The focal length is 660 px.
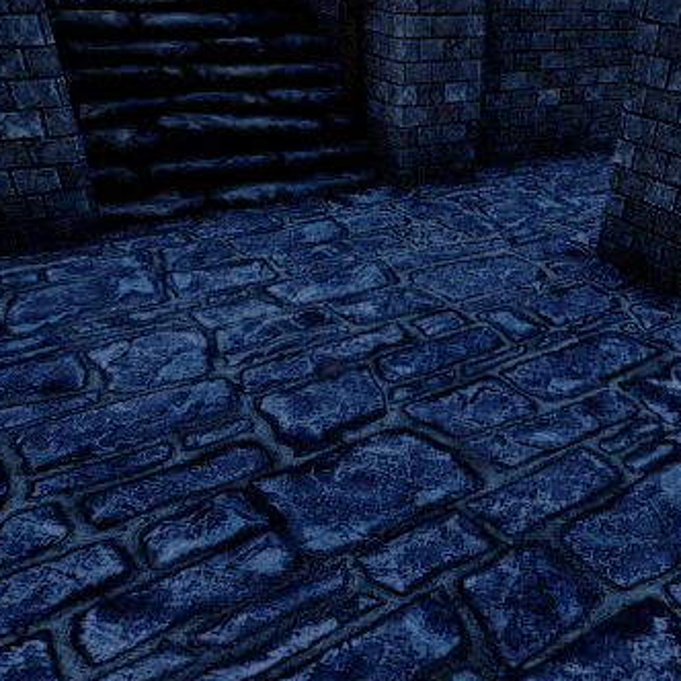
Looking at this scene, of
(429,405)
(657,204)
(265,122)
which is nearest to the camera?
(429,405)

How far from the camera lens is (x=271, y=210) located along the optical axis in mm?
6248

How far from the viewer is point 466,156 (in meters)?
6.99

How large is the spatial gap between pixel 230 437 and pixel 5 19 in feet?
10.9

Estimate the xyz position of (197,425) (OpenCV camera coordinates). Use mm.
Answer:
(-679, 447, 3465)

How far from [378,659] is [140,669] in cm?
79

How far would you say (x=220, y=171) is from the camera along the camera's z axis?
6.44 meters

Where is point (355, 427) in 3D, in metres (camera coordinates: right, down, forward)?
(0.10, 0.46, 3.37)

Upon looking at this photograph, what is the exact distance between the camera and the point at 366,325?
432cm

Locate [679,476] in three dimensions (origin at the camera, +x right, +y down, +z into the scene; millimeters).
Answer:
(1640, 655, 2876)

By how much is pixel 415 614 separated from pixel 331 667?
360mm

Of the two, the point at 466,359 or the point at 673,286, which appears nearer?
the point at 466,359

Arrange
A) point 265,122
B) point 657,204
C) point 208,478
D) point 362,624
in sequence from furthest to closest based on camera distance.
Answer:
point 265,122 → point 657,204 → point 208,478 → point 362,624

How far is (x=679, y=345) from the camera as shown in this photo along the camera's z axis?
3944 millimetres

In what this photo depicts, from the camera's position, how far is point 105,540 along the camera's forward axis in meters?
2.81

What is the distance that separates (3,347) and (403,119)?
401cm

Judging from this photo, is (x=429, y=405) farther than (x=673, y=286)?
No

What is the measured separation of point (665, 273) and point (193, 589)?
3.90 metres

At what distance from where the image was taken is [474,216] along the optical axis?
608 centimetres

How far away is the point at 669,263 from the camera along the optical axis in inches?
179

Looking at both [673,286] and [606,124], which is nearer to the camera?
[673,286]

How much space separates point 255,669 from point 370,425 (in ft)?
4.66

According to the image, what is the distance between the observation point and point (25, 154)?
5.30 metres
